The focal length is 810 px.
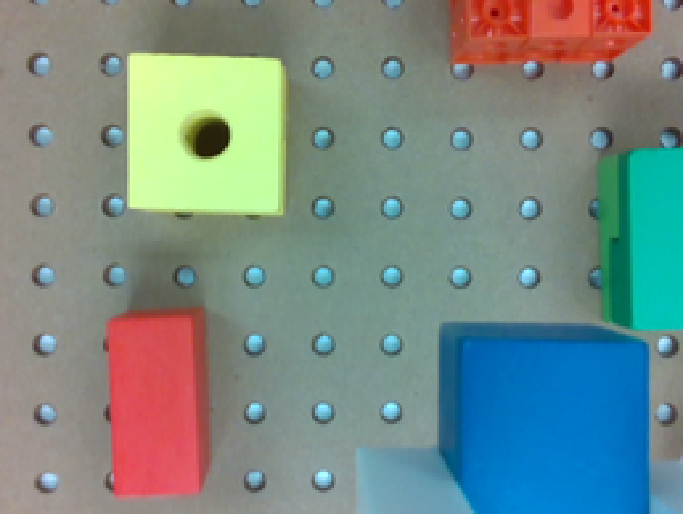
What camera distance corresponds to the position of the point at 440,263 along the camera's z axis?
298 millimetres

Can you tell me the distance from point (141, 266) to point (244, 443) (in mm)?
75

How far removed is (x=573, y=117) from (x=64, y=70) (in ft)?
0.606

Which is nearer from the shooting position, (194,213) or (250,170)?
(250,170)

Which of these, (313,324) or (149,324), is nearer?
(149,324)

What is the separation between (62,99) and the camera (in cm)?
29.4

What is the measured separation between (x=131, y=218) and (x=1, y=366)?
71 millimetres

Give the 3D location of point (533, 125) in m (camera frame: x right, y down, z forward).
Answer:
(0.070, -0.048, 0.298)

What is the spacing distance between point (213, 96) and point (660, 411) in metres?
0.199

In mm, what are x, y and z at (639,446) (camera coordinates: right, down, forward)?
(45, 29, 125)

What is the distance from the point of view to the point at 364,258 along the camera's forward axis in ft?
0.977

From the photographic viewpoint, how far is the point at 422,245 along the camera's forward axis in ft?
0.978

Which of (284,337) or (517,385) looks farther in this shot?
(284,337)

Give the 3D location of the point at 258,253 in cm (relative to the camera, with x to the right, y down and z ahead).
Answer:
(-3.1, -0.1, 29.7)

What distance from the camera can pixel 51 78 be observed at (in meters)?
0.294

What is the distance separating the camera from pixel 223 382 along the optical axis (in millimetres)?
298

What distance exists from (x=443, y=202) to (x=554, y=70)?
0.205 feet

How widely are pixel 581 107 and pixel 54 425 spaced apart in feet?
0.735

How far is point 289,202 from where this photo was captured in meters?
0.297

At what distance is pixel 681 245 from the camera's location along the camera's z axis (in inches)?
10.62

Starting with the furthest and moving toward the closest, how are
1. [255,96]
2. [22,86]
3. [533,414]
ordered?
[22,86] > [255,96] > [533,414]

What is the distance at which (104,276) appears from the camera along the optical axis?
0.971 ft

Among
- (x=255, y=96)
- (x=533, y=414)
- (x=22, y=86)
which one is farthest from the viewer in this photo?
(x=22, y=86)
